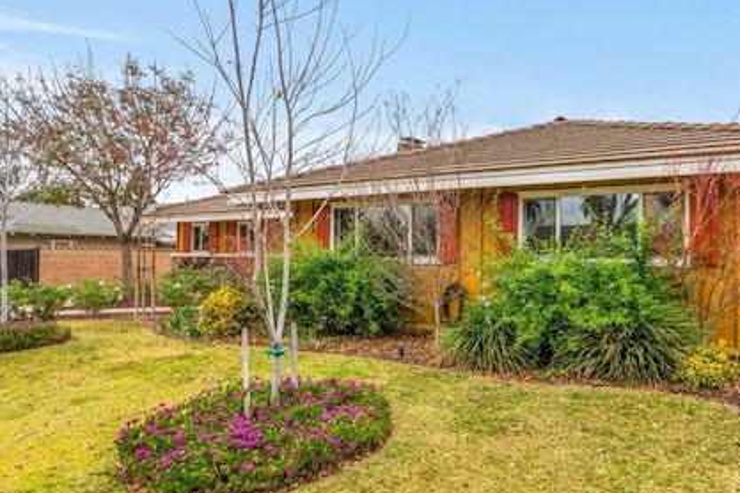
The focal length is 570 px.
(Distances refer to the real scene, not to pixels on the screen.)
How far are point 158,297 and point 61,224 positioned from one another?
1537cm

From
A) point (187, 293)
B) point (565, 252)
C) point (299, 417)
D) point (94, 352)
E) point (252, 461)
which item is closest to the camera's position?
point (252, 461)

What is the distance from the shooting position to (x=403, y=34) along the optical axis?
217 inches

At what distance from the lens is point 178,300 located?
12782 millimetres

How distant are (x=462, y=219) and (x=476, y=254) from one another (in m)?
0.73

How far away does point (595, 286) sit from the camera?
23.0ft

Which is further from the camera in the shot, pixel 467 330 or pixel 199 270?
pixel 199 270

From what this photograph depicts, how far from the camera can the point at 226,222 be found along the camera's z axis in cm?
1665

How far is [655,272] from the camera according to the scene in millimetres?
7291

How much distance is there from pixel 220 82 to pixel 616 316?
4.99 m

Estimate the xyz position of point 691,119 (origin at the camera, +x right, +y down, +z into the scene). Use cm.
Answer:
(598, -235, 1024)

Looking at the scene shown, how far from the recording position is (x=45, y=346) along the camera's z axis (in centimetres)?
1023

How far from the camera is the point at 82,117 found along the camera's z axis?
17.3 meters

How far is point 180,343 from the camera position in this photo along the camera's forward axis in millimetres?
10284

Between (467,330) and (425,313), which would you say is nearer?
(467,330)

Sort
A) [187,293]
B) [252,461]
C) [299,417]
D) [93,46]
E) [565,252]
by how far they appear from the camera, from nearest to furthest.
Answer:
[252,461], [299,417], [565,252], [187,293], [93,46]

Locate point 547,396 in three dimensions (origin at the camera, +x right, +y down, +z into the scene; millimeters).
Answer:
(1976, 1669, 6062)

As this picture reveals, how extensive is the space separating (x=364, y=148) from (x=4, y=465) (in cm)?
530

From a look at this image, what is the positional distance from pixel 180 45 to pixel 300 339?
571cm

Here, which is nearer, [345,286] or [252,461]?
[252,461]

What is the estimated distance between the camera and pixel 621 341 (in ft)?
21.9

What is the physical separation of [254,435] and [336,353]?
15.0ft

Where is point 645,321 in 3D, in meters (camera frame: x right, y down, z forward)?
(3.36, 0.92, 6.61)
